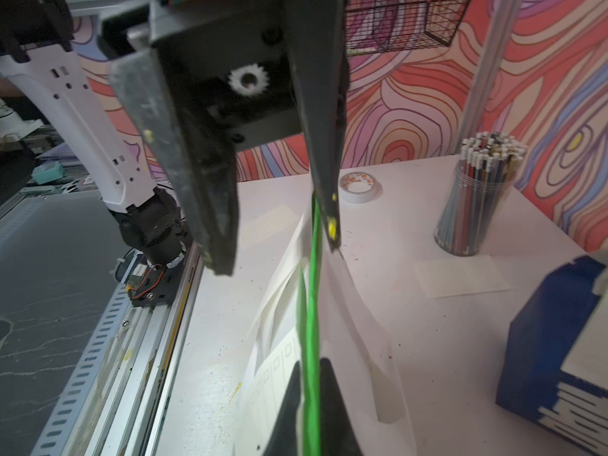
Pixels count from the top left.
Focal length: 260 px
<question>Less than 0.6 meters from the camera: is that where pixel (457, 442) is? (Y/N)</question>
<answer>Y</answer>
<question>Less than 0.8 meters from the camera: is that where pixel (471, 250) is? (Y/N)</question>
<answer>Y</answer>
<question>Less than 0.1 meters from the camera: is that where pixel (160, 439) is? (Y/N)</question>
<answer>N</answer>
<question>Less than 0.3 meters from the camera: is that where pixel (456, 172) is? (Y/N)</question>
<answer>N</answer>
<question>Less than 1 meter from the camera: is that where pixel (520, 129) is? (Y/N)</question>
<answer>Y</answer>
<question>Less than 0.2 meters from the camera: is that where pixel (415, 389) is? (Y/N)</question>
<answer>N</answer>
